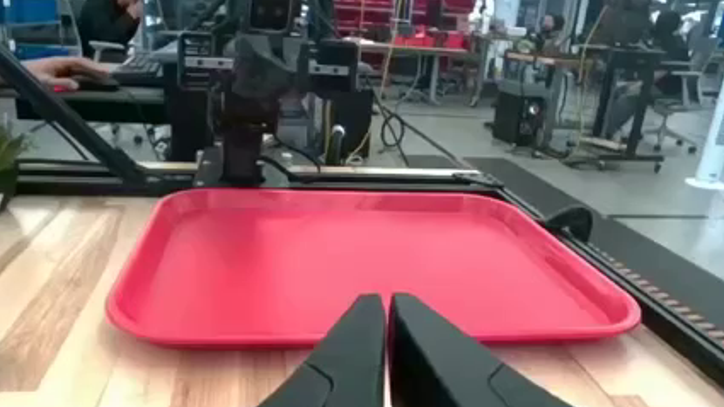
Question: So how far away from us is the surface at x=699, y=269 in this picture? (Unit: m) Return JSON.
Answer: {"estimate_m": 2.811}

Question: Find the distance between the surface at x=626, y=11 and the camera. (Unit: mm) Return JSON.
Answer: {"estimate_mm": 4523}

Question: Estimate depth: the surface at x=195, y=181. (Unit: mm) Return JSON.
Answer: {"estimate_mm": 714}

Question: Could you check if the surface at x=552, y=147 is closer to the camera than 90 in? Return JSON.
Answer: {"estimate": false}

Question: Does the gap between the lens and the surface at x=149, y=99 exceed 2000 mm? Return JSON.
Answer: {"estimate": false}

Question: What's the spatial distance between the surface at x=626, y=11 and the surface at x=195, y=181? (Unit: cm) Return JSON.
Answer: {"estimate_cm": 468.5}

